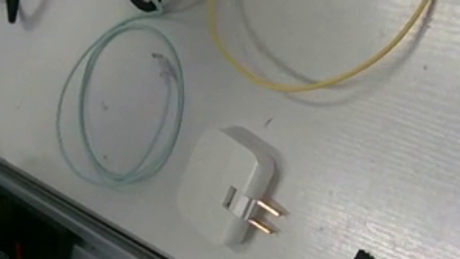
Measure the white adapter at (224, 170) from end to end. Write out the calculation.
Physical size: about 7.0 cm
Opposite edges: (220, 130), (234, 243)
Apparent size = sqrt((234 - 220)^2 + (243 - 130)^2) = 114 px
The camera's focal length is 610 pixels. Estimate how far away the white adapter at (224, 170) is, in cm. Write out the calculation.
Distance from the camera = focal length * physical size / apparent size = 610 * 7.0 / 114 = 37.5 cm
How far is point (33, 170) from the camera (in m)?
0.559
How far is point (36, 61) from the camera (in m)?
0.558
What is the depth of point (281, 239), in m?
0.364
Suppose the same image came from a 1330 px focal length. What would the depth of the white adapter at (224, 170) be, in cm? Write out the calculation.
Distance from the camera = focal length * physical size / apparent size = 1330 * 7.0 / 114 = 81.7 cm
